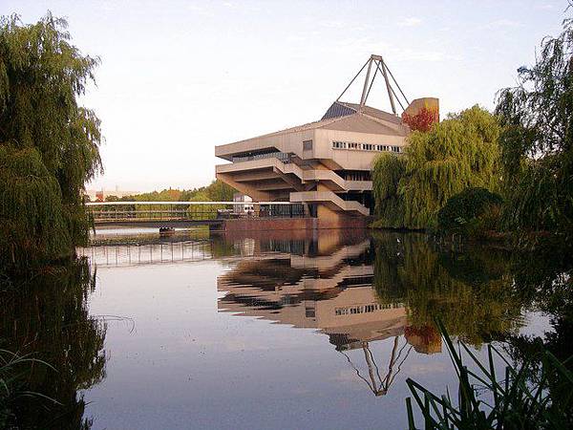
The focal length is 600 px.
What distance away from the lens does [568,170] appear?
368 inches

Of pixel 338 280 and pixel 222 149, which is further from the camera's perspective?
pixel 222 149

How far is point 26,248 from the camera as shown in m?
14.7

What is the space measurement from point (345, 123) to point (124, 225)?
92.3 ft

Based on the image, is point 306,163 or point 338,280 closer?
point 338,280

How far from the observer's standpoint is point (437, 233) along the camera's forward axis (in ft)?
103

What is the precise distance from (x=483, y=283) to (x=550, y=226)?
5.37 meters

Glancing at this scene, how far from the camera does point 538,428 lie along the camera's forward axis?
3.09 metres

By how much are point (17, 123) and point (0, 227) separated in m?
3.57

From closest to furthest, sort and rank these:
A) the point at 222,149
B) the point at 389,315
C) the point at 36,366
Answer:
the point at 36,366 → the point at 389,315 → the point at 222,149

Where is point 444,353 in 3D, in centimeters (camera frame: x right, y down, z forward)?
(227, 199, 868)

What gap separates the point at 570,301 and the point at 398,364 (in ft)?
12.0

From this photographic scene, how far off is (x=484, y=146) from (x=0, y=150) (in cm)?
3518

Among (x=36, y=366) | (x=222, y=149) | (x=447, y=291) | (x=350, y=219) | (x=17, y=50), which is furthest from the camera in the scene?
(x=222, y=149)

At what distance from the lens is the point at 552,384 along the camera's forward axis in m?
3.16

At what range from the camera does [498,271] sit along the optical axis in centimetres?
1694

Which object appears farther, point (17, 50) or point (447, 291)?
point (17, 50)

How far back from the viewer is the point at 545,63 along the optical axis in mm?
11984

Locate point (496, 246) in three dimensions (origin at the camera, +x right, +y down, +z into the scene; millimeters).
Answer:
(8996, 1332, 25891)

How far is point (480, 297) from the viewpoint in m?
12.8

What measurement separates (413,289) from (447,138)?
31047 millimetres

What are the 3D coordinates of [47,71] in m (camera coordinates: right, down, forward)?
(-6.88, -4.14, 17.36)

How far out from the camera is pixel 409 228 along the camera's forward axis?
152 feet
